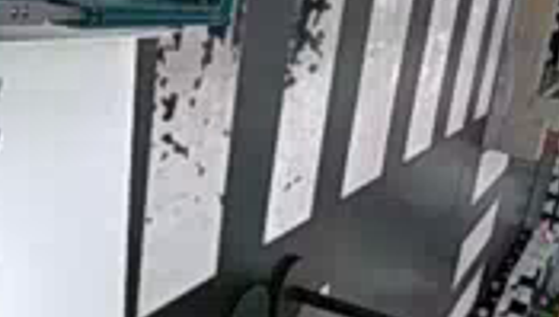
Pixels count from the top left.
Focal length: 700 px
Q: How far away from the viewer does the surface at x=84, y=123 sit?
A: about 0.602 meters
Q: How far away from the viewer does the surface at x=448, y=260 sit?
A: about 6.308 meters
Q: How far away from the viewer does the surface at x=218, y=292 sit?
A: about 2.532 meters
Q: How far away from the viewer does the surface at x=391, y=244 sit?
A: about 4.409 meters
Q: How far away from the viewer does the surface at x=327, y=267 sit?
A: about 3.440 meters
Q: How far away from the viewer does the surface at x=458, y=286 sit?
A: about 7.181 meters
